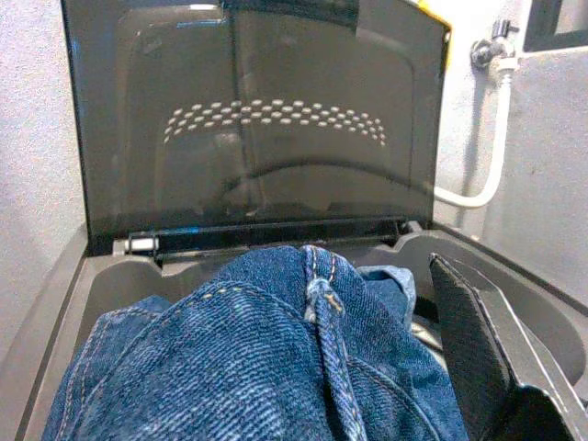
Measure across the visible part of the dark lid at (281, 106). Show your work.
True size ≈ 42.3 cm
Opposite edges: (78, 127), (440, 91)
Size in the image = √((440 − 78)² + (127 − 91)²) = 364 px
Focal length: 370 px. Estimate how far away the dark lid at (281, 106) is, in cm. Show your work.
Distance = focal length × true size ÷ size in the image = 370 × 42.3 ÷ 364 = 43.0 cm
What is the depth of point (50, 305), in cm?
26.6
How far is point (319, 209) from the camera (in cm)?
47.1
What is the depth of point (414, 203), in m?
0.51
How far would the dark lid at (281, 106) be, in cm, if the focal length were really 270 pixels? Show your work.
Distance = focal length × true size ÷ size in the image = 270 × 42.3 ÷ 364 = 31.4 cm
